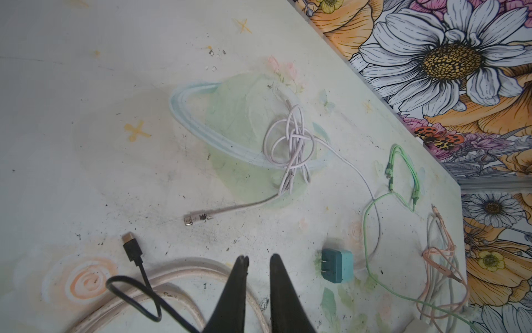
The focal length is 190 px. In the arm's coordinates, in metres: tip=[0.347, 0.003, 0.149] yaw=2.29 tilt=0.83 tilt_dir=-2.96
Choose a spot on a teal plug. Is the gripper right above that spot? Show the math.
Teal plug: at (337, 259)
Where the gripper would land: (197, 234)
Gap right in the image ≈ 0.199 m
Gap up in the image ≈ -0.044 m
Image right, in the arm's axes = (cos(yaw), sin(yaw)) = (cos(2.29), sin(2.29)) = (-0.659, 0.752)
Image up, in the arm's axes = (-sin(yaw), cos(yaw)) = (-0.752, -0.659)
Move = gap right × image right + gap up × image up = 0.199 × (-0.659, 0.752) + (-0.044) × (-0.752, -0.659) = (-0.098, 0.179) m
Target = tip + move = (0.347, 0.003) + (-0.098, 0.179) = (0.249, 0.182) m
Distance to move = √((-0.098)² + 0.179²) = 0.204 m
Lined up (within 0.02 m)? 0.204 ≥ 0.02, so no
